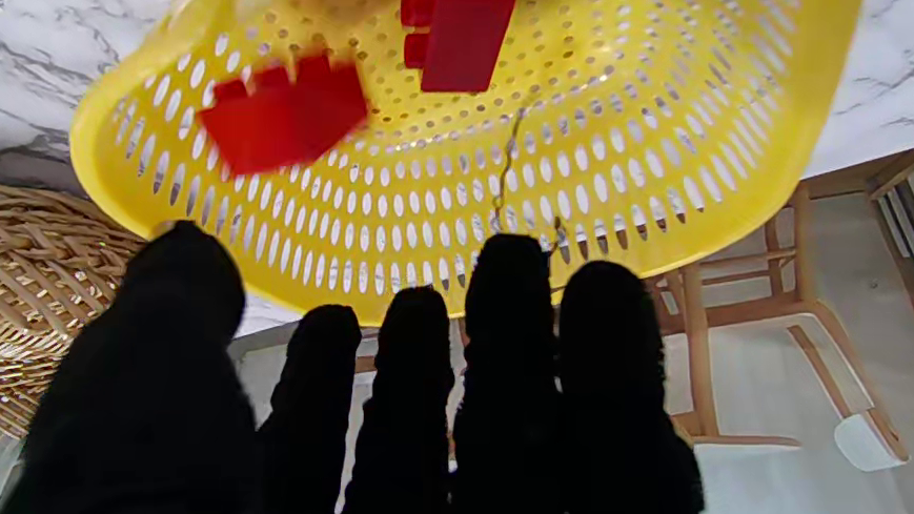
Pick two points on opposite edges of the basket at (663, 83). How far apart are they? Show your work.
Actual size ≈ 15.9 cm
Edge pixels: (83, 99), (833, 99)
Apparent size = 833 − 83 = 750 px
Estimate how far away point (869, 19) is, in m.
0.192
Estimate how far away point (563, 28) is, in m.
0.184
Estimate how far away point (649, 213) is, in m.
0.199
